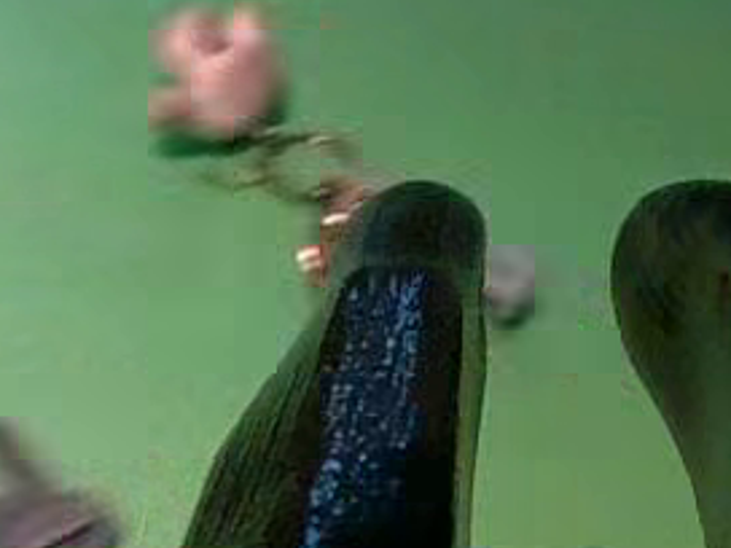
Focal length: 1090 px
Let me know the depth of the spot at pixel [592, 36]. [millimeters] Along the camera's viewing axis, the spot at pixel [592, 36] is 352 mm out.
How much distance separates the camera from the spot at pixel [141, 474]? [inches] The z-distance from the camera to the spot at pixel [141, 474] is 9.8 in.
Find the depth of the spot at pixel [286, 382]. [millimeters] From the viewpoint of this photo, the spot at pixel [286, 382] is 74 mm away.
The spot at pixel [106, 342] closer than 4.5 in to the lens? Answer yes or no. No.
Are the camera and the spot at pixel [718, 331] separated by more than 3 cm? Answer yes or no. Yes.
